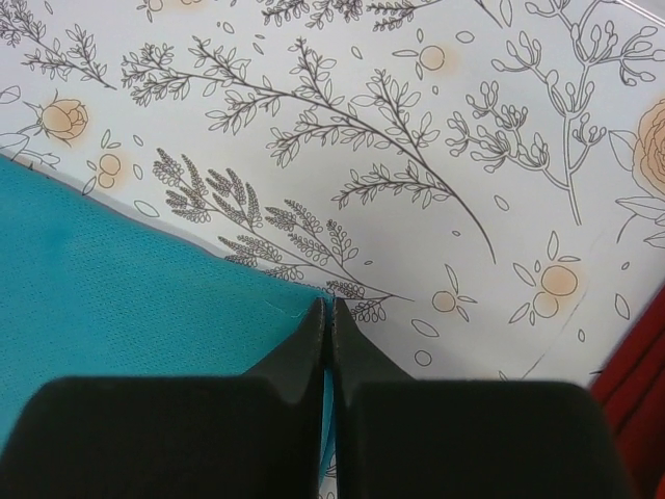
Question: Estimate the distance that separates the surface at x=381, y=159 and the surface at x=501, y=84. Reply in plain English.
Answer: Around 2.0 in, point to point.

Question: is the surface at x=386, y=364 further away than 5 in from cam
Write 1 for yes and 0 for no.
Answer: 0

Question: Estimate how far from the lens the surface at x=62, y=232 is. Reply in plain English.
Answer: It's 6.3 in away.

